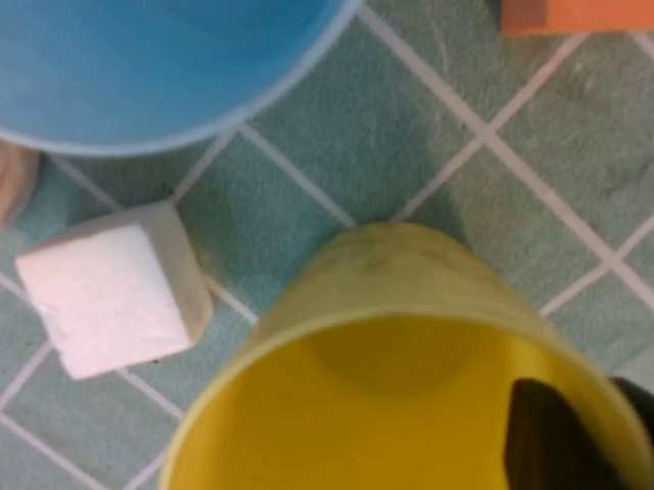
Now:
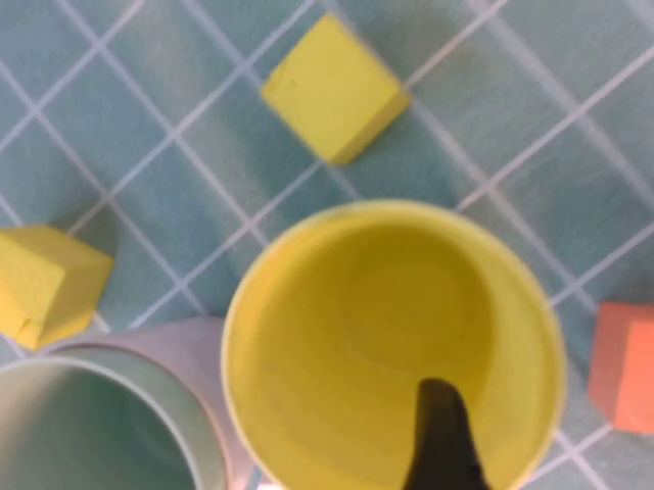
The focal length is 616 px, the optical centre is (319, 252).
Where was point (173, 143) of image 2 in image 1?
out of view
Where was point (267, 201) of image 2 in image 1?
out of view
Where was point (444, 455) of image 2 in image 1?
on the gripper
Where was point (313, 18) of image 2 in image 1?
out of view
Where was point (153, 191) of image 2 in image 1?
out of view
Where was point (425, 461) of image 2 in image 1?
on the gripper
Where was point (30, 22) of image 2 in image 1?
out of view
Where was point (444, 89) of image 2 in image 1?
out of view
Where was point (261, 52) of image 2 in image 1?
out of view
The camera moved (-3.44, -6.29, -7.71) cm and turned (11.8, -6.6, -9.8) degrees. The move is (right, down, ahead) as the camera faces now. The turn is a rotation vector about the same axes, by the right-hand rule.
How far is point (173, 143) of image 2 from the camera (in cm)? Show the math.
Match in image 1: out of view, so can't triangulate
Depth by eye ≈ 25.0 cm
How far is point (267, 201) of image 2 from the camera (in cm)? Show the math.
Match in image 1: out of view, so can't triangulate
Depth by eye ≈ 24.5 cm
